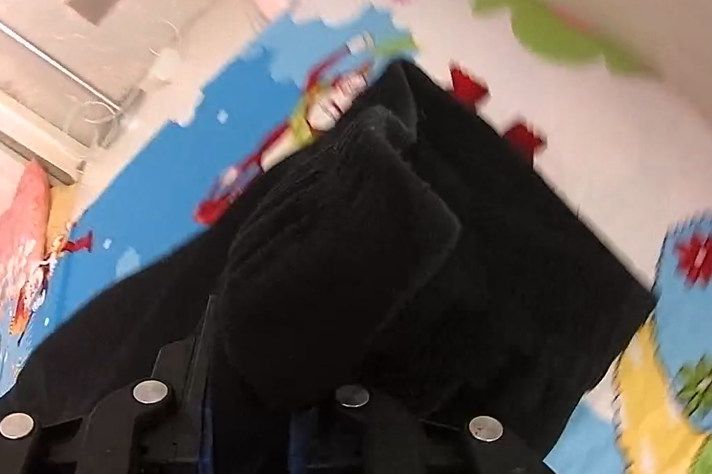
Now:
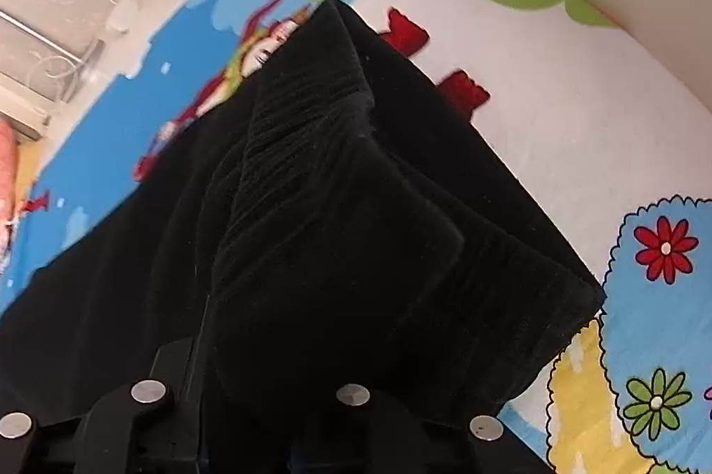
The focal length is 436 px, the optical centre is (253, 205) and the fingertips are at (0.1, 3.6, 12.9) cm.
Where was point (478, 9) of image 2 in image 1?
[530, 64]
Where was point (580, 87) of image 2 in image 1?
[622, 130]
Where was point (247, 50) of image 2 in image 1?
[311, 100]
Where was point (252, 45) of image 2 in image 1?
[316, 96]
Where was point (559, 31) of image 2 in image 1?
[601, 83]
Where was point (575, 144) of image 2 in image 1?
[621, 177]
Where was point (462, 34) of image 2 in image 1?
[517, 86]
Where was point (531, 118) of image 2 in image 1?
[584, 158]
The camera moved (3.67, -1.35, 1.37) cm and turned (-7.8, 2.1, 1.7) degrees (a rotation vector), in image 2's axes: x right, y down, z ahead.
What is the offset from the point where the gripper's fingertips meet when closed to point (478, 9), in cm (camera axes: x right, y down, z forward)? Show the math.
In image 1: (530, 64)
Lens distortion: too large to triangulate
Depth by eye ≈ 18.8 cm
Right of the camera ≈ 11.7 cm
Down from the camera ≈ -10.2 cm
Offset = (right, down, depth) - fingertips = (11.7, -10.2, 18.8) - (0.1, 3.6, 12.9) = (11.6, -13.8, 5.9) cm
Between the fingers? no
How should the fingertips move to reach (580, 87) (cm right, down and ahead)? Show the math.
In image 1: (622, 130)
Lens distortion: significant, but it mostly cancels in the depth
Without the rotation = (622, 130) rotated by (7.8, -2.1, -1.7) degrees = (604, 59)
Disparity in y = 59 - 87 = -28 px
Pixels from centre = 59 - 205 = -146 px
Depth = (focal length · move down - pixels from centre · move ahead) / disparity = (436 · (-1.35) - (-146) · 1.37) / (-28) = (-588.6 - (-200.02)) / (-28) = -388.58 / (-28) = 13.9 cm
Right of the camera ≈ 13.6 cm
Down from the camera ≈ -4.9 cm
Offset = (right, down, depth) - fingertips = (13.6, -4.9, 13.9) - (0.1, 3.6, 12.9) = (13.5, -8.5, 1.0) cm
Between the fingers? no
